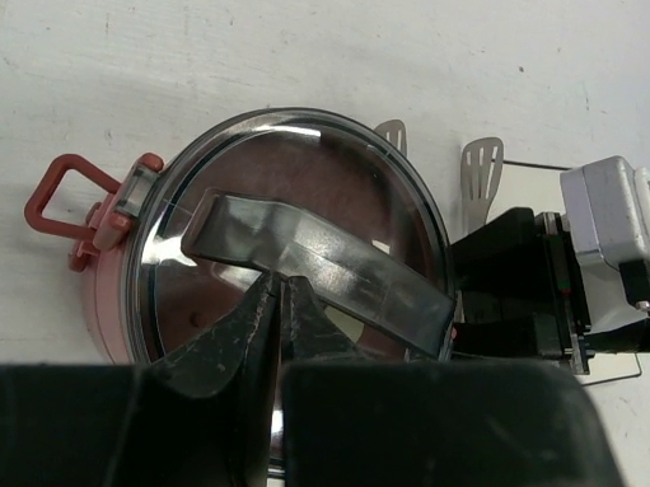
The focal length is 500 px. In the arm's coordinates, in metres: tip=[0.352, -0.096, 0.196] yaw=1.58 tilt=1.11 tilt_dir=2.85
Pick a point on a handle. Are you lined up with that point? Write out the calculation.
Handle: pixel (69, 162)
Spot straight below the gripper: (235, 288)
Error right in the picture: about -0.048 m
Error up in the picture: about 0.066 m
Picture right, in the arm's axes = (cos(yaw), sin(yaw)) = (cos(1.58), sin(1.58)) = (-0.009, 1.000)
Picture up, in the arm's axes = (-sin(yaw), cos(yaw)) = (-1.000, -0.009)
Move = error right * picture right + error up * picture up = -0.048 * (-0.009, 1.000) + 0.066 * (-1.000, -0.009) = (-0.066, -0.049) m
Goal = tip + move = (0.352, -0.096) + (-0.066, -0.049) = (0.286, -0.145) m
Distance to move = sqrt((-0.066)^2 + (-0.049)^2) = 0.082 m
Lined up (within 0.02 m)? 0.082 >= 0.02, so no
